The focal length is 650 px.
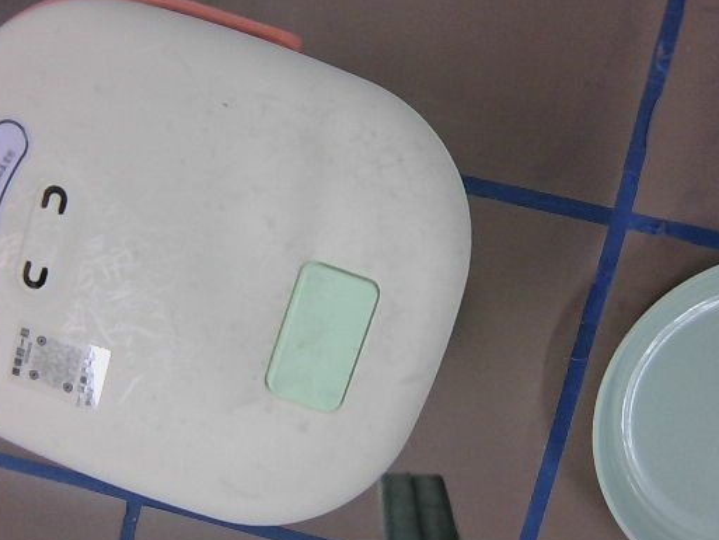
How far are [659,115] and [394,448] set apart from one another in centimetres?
25.6

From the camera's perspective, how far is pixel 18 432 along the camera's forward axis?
0.219 m

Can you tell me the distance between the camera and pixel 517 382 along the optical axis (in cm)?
38.3

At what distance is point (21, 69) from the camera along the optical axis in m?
0.205

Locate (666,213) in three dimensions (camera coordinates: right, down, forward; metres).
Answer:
(0.173, -0.032, 0.364)

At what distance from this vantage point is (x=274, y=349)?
0.203 m

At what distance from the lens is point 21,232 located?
8.18 inches

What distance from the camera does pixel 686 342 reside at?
35.6 cm

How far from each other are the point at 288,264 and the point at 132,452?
3.24 inches

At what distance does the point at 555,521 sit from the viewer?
0.390 m

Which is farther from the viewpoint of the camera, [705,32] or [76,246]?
[705,32]

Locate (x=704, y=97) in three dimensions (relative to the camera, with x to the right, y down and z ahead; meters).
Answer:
(0.190, -0.095, 0.354)

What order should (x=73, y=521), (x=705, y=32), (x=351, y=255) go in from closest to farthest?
(x=351, y=255) < (x=705, y=32) < (x=73, y=521)

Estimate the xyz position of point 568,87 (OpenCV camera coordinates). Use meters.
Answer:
(0.117, -0.102, 0.362)

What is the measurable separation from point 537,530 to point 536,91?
26.1 centimetres

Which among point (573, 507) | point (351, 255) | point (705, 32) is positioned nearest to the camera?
point (351, 255)

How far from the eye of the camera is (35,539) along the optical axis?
1.402ft

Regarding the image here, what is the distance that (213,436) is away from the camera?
20.9 centimetres

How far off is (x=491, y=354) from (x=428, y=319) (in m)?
0.191

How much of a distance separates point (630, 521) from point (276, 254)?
0.285 metres

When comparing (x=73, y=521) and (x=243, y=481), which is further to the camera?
(x=73, y=521)

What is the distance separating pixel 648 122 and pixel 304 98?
0.242m

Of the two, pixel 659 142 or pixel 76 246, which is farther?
pixel 659 142
